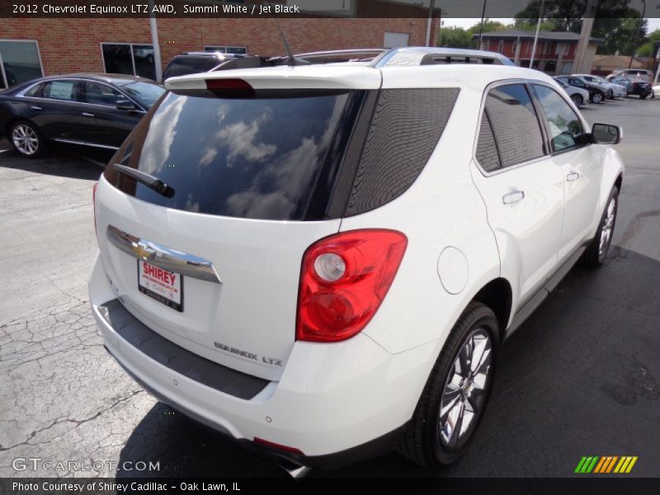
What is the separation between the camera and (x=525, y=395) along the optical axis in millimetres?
2658

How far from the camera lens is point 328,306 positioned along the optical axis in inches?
60.6

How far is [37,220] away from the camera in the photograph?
216 inches

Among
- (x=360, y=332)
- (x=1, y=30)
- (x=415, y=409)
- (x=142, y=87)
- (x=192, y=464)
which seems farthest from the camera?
(x=1, y=30)

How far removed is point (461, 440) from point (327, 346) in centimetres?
111

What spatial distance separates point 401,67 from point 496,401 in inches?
74.2

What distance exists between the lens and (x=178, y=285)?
1821mm

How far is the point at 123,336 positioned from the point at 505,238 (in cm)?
182

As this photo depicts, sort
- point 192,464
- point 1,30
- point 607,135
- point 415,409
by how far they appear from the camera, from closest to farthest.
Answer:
point 415,409 → point 192,464 → point 607,135 → point 1,30

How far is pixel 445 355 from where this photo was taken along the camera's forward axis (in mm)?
1868

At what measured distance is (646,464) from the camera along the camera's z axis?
2.20 m

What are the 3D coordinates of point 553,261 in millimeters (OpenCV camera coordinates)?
(1454, 94, 2990)

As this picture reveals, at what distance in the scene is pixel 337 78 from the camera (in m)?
1.68

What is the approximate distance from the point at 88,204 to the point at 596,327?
6.01 m

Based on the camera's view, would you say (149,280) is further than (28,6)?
No

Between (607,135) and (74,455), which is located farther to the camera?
(607,135)

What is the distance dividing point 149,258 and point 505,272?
62.8 inches

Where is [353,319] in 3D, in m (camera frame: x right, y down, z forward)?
(0.08, 0.24, 1.55)

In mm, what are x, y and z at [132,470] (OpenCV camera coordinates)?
(-935, 1056, 2180)

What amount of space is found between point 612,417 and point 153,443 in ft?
7.99

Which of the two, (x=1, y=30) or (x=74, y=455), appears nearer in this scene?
(x=74, y=455)

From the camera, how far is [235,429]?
1681 mm

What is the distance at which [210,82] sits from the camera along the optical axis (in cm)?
202
